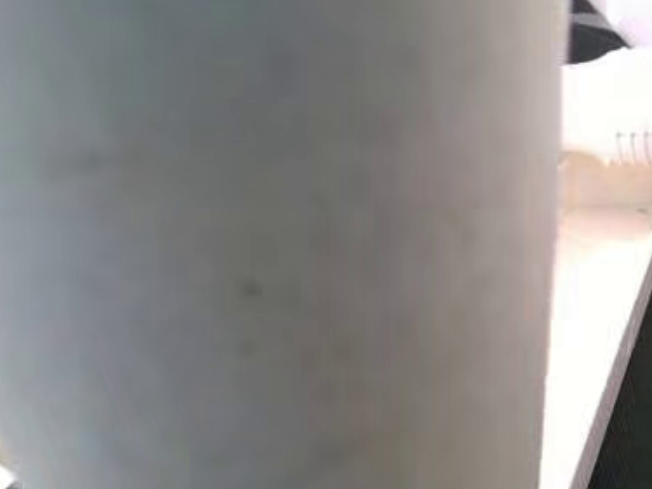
Q: need distance the spot at pixel (89, 402) to the leg at (258, 275)
A: 0.016m
Q: If you measured straight from the spot at pixel (174, 101) to the spot at pixel (355, 171) with a ruler, what would you get?
A: 0.012m
Q: is the leg at (258, 275) closer than 0.03m to the camera
True or false?
A: false
Q: Give me the depth of the spot at pixel (153, 375).
A: 0.049m
